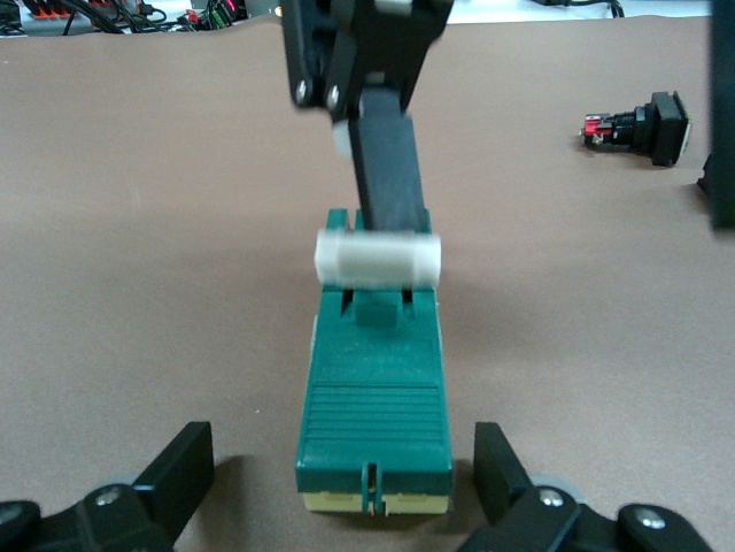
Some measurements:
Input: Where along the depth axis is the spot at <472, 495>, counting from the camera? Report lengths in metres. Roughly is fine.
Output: 0.14 metres
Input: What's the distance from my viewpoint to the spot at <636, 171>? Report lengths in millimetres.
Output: 296 millimetres
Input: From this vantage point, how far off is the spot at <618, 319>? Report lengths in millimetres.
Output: 198 millimetres
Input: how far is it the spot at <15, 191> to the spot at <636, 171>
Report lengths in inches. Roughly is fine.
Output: 16 inches
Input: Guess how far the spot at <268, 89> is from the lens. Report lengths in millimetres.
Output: 431 millimetres
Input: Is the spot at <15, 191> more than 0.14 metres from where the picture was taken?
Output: yes
